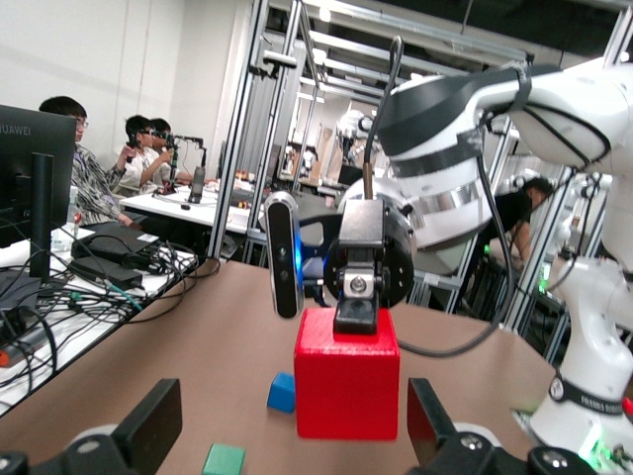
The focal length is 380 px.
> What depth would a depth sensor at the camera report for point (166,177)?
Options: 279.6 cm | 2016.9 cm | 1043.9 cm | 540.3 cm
279.6 cm
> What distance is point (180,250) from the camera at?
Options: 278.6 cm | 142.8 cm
142.8 cm
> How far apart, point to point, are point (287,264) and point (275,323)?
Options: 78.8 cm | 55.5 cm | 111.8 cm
78.8 cm
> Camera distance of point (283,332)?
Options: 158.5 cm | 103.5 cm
103.5 cm
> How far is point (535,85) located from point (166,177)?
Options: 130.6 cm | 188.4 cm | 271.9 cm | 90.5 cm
271.9 cm
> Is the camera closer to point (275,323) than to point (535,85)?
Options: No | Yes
No
